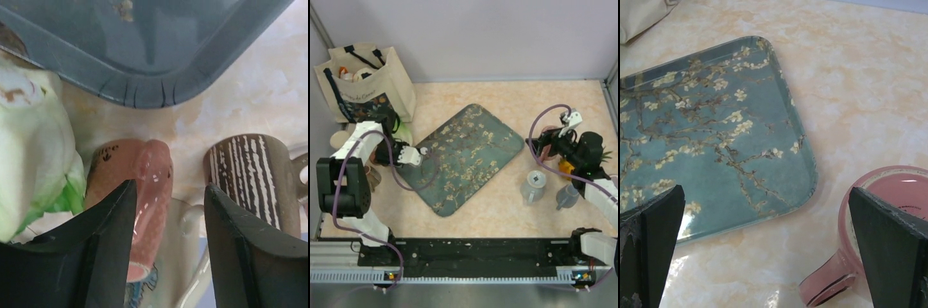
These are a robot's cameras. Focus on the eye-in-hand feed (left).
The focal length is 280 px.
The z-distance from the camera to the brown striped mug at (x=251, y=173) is 0.179 m.
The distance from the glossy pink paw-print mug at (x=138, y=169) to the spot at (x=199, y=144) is 0.053 m.
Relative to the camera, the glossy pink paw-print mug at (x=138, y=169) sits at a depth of 0.189 m.
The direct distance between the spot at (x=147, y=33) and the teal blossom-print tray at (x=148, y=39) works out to 0.003 m.
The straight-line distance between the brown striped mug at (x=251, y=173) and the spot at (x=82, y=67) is 0.122 m.
